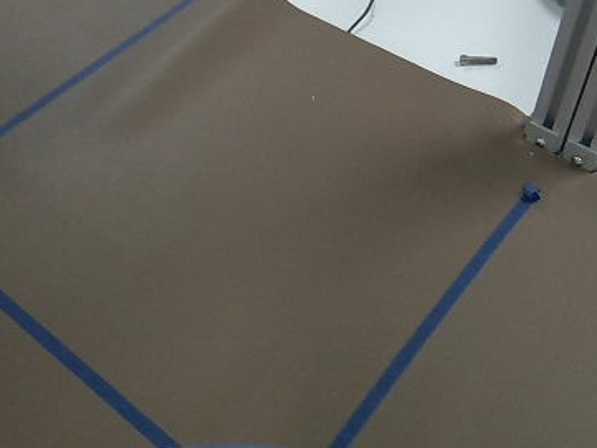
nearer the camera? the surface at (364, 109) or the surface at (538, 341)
The surface at (538, 341)

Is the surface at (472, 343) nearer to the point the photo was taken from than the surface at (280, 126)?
Yes

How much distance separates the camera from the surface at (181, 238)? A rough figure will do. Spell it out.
Fifty-nine centimetres

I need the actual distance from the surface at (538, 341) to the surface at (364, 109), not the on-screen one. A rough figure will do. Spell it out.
Twenty-six centimetres

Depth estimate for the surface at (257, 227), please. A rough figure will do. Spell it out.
Sixty centimetres

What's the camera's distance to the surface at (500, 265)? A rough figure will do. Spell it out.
Fifty-seven centimetres

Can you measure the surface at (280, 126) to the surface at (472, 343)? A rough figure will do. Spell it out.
Twenty-five centimetres

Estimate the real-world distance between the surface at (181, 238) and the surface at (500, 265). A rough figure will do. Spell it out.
Twenty-four centimetres

